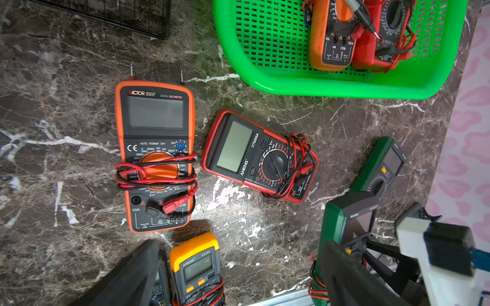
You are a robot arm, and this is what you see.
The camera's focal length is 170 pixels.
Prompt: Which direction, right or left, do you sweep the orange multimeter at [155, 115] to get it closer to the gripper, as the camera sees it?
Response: Right

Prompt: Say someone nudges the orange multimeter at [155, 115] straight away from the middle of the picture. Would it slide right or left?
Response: Left

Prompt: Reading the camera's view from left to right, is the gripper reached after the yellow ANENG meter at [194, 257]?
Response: Yes

